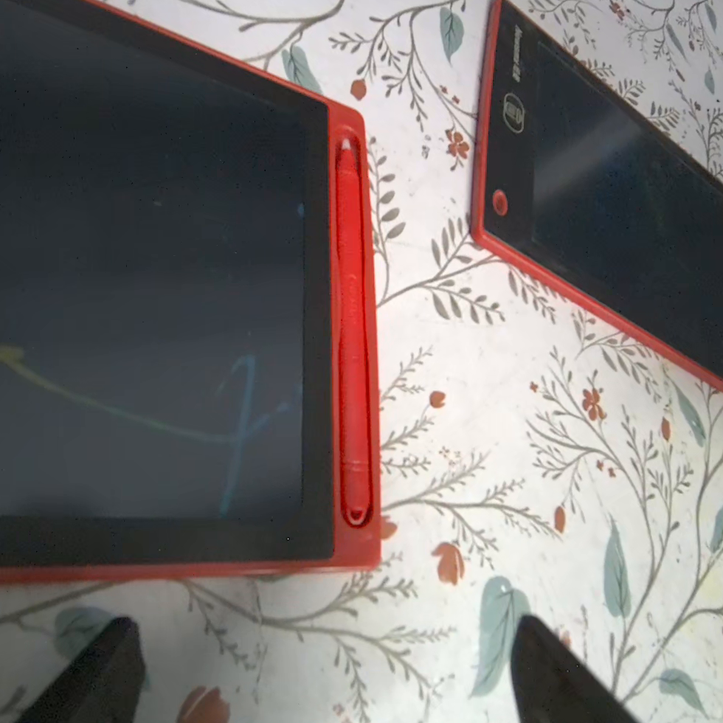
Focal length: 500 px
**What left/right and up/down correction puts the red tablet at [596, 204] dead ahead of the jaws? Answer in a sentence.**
Move 12.9 cm to the right and 4.3 cm up to align with the red tablet at [596, 204].

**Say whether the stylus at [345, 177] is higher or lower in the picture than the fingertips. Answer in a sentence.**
In the picture, the stylus at [345, 177] appears higher than the fingertips.

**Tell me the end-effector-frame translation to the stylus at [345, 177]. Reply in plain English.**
Approximately 0.8 cm to the right, 6.3 cm up and 11.3 cm forward.

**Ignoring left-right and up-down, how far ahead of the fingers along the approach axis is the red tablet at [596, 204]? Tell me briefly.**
Something like 17.7 cm.

